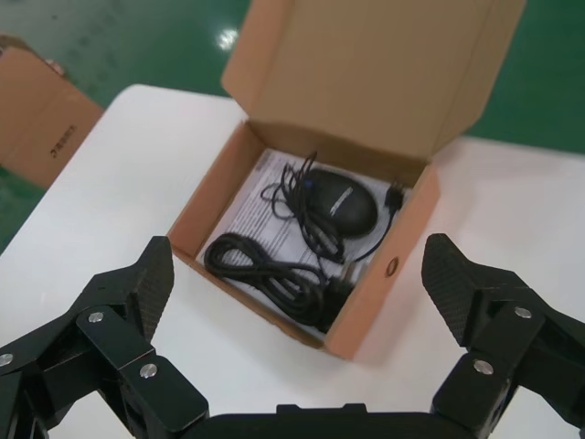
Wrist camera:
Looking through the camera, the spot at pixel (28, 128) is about 99.6 centimetres away.
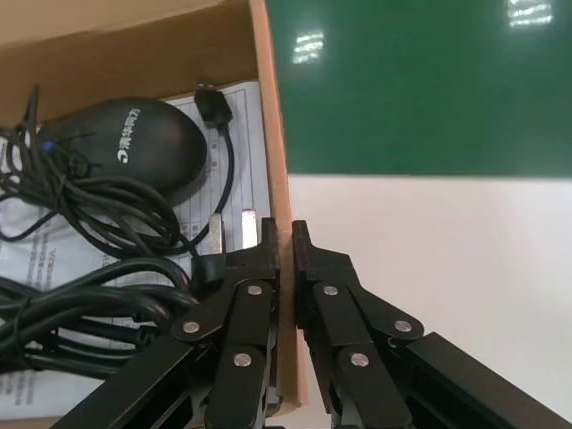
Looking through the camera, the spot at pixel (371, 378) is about 8.3 centimetres away.
